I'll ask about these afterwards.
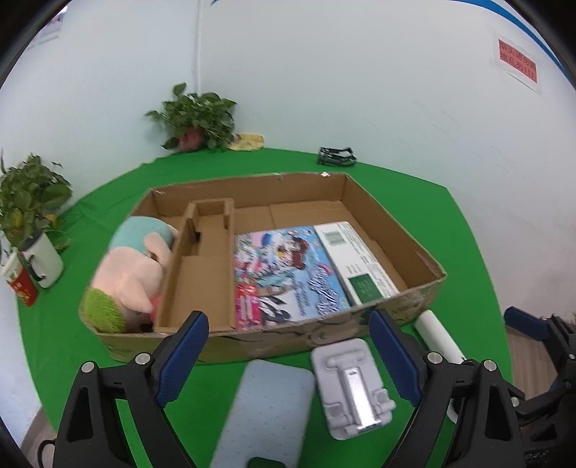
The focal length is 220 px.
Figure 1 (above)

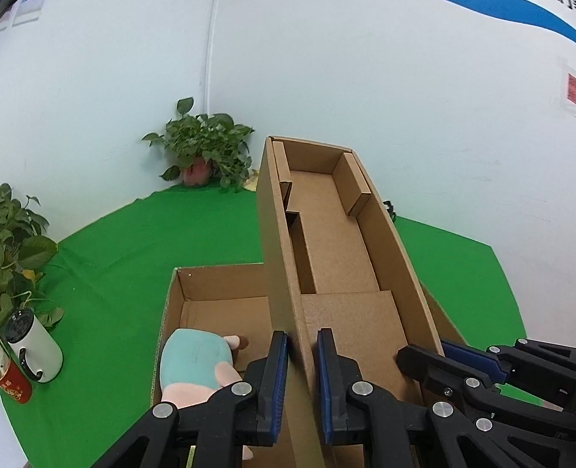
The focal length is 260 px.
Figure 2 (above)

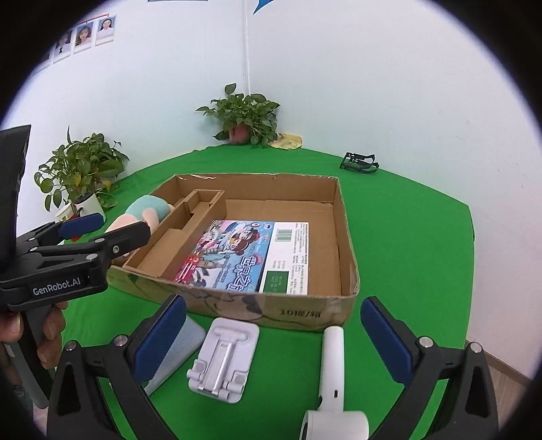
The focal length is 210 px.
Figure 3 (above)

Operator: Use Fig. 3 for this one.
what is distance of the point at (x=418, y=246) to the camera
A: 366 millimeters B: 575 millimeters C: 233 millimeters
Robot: A: 366 millimeters
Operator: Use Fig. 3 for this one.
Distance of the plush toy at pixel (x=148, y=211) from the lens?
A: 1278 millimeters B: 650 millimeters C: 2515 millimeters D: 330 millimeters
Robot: D: 330 millimeters
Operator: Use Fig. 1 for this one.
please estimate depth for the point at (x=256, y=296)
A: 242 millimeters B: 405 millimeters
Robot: A: 242 millimeters
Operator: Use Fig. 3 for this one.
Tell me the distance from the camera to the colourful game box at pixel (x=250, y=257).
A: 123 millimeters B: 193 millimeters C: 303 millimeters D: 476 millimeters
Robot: C: 303 millimeters
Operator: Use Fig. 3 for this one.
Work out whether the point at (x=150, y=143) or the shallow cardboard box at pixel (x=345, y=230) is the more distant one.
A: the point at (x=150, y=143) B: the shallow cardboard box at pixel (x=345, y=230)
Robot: A: the point at (x=150, y=143)
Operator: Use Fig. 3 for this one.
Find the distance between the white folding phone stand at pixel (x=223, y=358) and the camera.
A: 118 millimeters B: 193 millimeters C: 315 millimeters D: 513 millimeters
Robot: B: 193 millimeters
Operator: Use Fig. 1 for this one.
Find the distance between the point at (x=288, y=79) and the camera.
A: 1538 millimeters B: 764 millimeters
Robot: B: 764 millimeters
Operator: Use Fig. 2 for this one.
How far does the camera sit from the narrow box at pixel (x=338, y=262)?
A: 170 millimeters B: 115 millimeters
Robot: A: 170 millimeters
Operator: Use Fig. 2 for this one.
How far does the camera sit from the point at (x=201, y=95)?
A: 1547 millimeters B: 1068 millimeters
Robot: B: 1068 millimeters
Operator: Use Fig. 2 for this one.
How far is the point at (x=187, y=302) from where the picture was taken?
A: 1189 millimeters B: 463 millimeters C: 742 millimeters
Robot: B: 463 millimeters
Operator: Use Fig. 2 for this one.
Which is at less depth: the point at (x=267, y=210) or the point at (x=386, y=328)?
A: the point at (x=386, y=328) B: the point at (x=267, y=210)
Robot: A: the point at (x=386, y=328)
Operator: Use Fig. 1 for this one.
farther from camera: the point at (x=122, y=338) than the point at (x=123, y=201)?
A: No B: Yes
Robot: A: No
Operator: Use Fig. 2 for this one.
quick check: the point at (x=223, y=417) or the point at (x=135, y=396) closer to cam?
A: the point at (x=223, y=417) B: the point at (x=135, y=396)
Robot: A: the point at (x=223, y=417)
